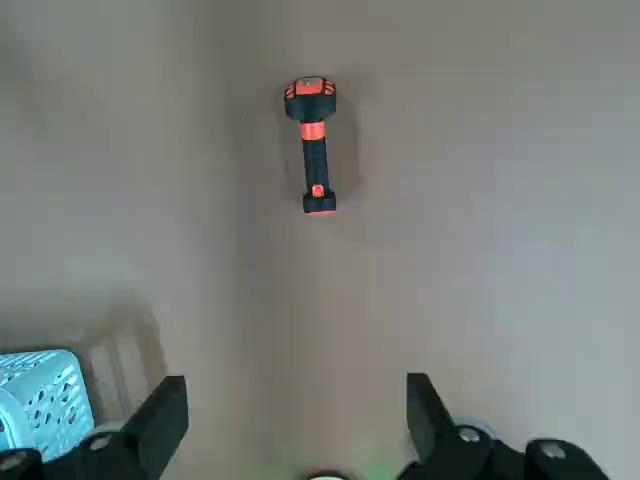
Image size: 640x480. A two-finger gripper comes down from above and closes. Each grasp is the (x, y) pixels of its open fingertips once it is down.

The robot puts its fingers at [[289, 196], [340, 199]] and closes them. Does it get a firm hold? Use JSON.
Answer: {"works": false, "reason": "off_balance"}

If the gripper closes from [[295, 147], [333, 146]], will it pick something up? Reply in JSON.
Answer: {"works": true}

